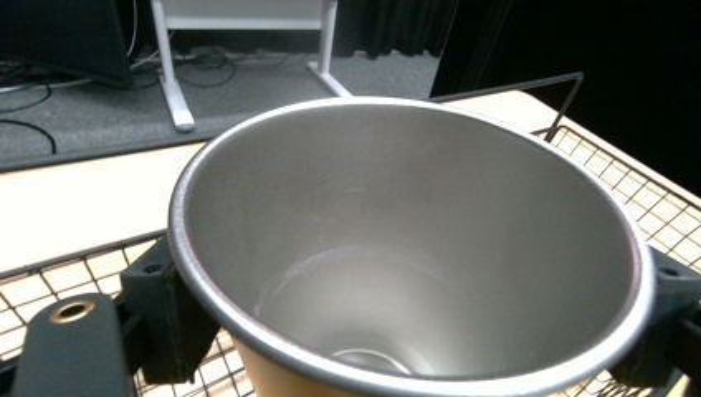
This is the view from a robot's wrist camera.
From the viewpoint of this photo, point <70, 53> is 48.4 inches away.
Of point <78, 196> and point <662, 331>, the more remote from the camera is point <78, 196>.
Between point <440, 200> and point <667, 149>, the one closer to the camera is point <440, 200>.
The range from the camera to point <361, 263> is 5.1 inches.
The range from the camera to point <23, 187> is 9.7 inches.
